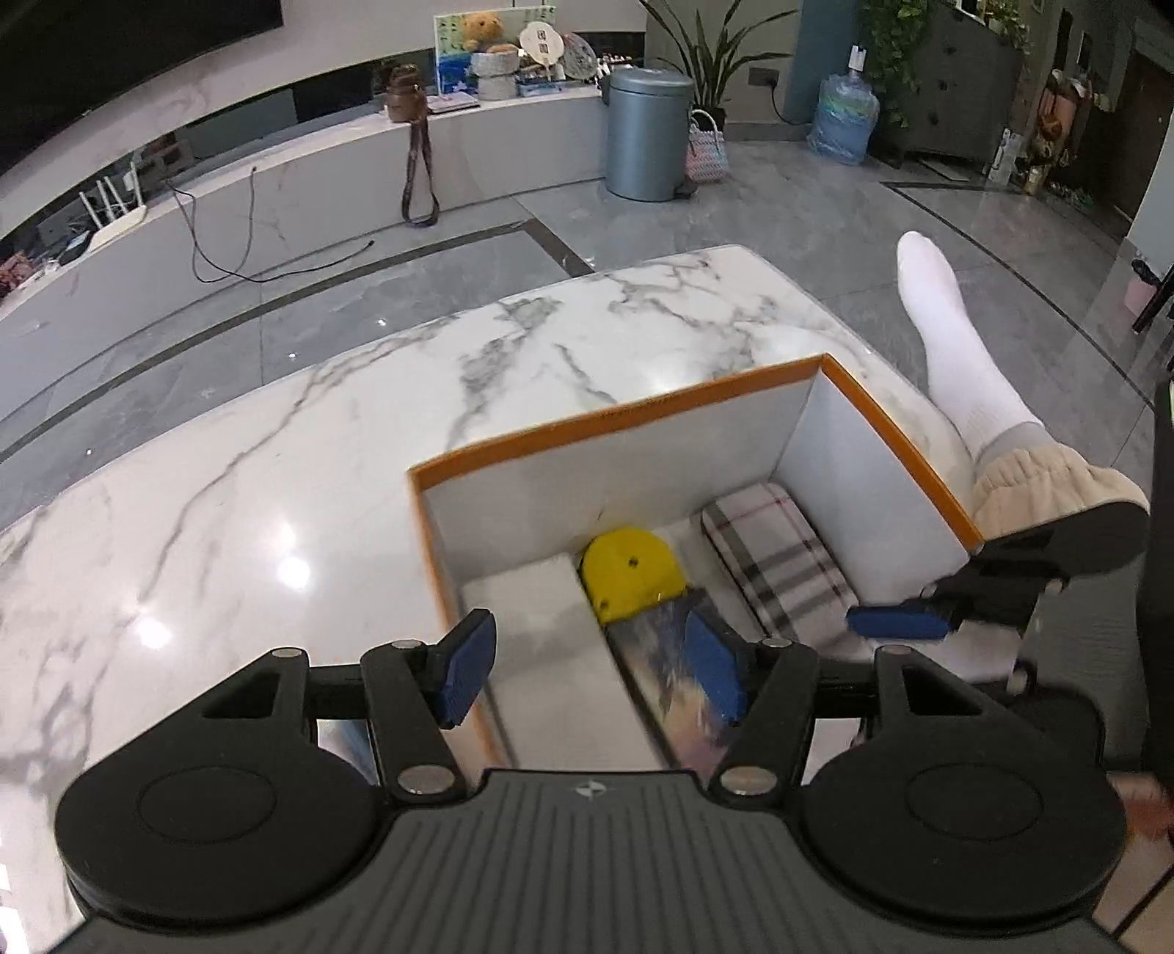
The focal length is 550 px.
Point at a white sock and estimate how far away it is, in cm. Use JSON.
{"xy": [954, 346], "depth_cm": 39.9}
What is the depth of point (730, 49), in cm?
138.5
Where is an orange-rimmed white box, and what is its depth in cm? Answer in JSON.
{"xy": [624, 423], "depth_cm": 24.2}
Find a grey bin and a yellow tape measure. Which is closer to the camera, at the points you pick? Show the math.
Grey bin: at (646, 133), depth: about 132.5 cm
Yellow tape measure: at (632, 573), depth: about 29.2 cm
Comparison: 29.2 < 132.5
Closer to the camera: yellow tape measure
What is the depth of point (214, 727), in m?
0.061
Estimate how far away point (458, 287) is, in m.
1.202
